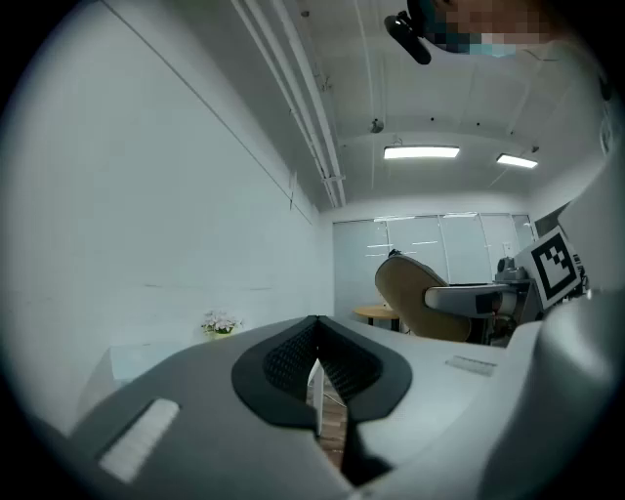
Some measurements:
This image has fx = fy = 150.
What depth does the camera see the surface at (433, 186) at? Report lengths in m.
2.36

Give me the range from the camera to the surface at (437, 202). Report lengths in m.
2.29

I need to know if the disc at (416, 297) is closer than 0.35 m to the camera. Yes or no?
Yes

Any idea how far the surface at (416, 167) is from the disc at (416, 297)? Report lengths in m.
3.58

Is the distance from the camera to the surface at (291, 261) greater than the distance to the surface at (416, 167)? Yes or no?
No

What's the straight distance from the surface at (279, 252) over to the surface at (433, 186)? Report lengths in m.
3.17

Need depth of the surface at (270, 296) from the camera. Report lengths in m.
1.24

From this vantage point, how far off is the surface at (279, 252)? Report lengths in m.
1.45

